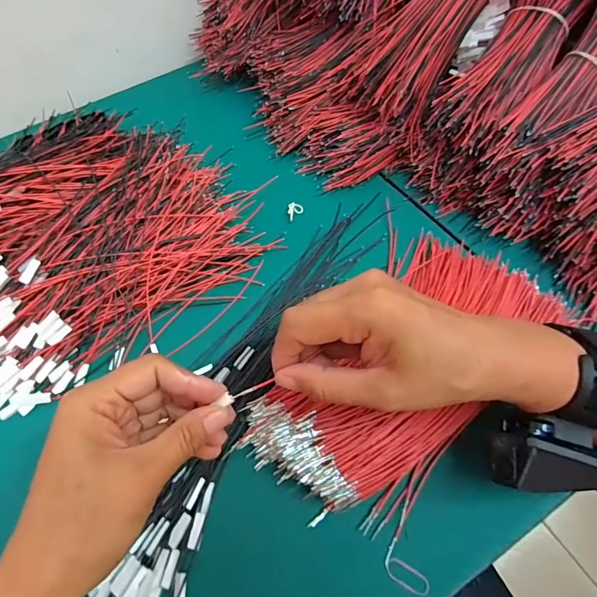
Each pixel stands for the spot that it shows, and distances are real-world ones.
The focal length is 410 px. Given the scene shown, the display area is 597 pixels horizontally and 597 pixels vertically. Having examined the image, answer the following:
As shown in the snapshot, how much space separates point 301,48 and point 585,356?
0.391m

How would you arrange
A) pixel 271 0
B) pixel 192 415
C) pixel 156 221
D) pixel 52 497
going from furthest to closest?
1. pixel 271 0
2. pixel 156 221
3. pixel 192 415
4. pixel 52 497

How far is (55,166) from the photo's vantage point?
33.5 cm

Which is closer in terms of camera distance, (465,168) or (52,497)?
(52,497)

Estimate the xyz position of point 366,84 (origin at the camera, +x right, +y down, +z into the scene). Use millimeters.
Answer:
(65, -211, 395)

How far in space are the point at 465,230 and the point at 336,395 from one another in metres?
0.235

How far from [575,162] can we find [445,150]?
0.097 meters

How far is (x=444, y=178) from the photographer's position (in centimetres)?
39.0

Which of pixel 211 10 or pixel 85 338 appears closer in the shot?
pixel 85 338

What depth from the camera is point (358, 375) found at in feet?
0.731

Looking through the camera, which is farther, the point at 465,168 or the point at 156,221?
the point at 465,168

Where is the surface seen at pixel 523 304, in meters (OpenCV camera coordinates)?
(0.166, 0.002, 0.335)

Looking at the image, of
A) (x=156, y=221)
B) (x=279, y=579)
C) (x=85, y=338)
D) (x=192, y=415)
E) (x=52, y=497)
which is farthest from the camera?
(x=156, y=221)

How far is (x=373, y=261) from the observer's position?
376 mm

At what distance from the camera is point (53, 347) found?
0.998ft

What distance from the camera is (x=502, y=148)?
1.165ft

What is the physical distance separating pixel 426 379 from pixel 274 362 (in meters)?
0.078

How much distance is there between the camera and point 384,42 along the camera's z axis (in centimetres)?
37.7

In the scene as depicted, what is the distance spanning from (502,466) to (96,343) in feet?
0.935

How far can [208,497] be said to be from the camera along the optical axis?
0.280 m

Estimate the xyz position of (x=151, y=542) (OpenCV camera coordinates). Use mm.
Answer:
(-92, 148, 261)

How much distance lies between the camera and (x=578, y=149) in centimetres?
32.5

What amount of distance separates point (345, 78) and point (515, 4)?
0.527 feet
